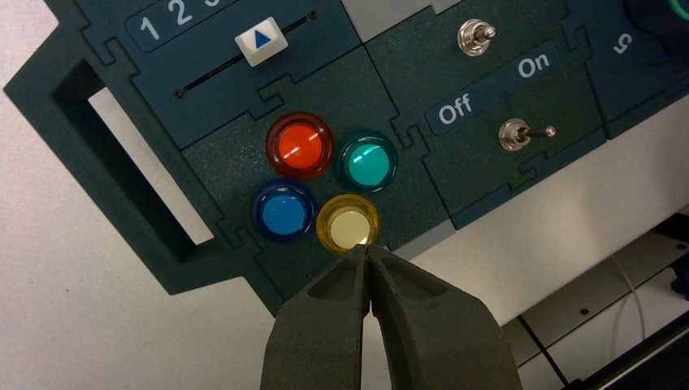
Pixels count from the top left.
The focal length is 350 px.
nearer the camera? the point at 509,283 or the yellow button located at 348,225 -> The yellow button located at 348,225 sits closer.
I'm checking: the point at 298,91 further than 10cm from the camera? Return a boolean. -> true
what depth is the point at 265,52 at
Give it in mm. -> 148mm, roughly.
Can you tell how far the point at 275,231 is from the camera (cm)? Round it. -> About 17cm.
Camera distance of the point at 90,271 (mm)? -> The point at 90,271 sits about 255mm away.
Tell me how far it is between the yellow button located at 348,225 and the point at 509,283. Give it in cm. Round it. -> Estimated: 20cm.
